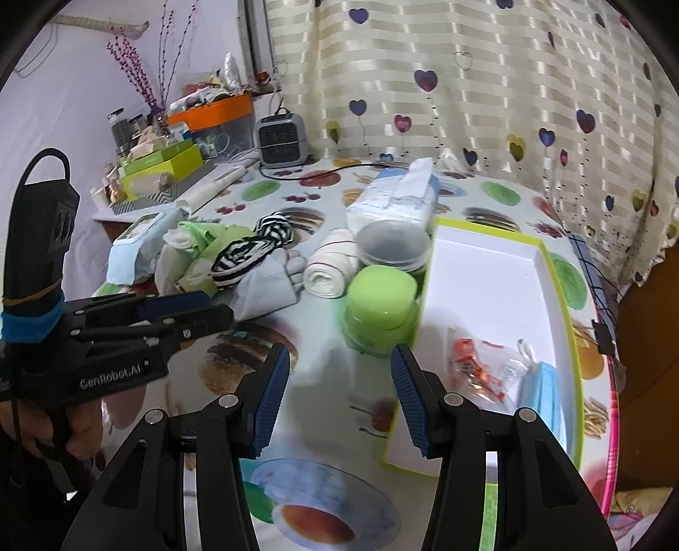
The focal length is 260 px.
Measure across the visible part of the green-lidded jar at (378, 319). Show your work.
Physical span ≈ 7.2 cm
Endpoints: (371, 354), (389, 266)
Span in the image = √((389 − 371)² + (354 − 266)²) = 90 px
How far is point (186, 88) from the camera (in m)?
0.571
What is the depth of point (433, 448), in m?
0.063
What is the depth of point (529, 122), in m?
0.412
